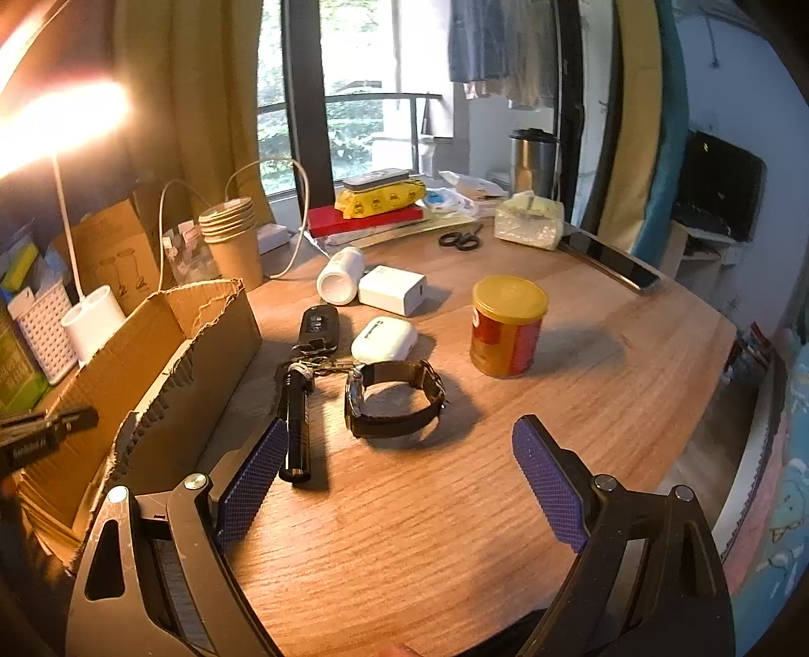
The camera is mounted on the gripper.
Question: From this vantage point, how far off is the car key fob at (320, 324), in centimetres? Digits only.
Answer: 27.4

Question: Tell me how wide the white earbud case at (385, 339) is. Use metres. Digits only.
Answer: 0.054

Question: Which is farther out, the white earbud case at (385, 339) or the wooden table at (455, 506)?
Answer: white earbud case

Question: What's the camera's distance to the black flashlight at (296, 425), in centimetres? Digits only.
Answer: 19.2

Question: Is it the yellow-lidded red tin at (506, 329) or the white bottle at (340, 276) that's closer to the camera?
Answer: yellow-lidded red tin

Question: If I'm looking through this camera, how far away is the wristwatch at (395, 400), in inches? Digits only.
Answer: 8.8

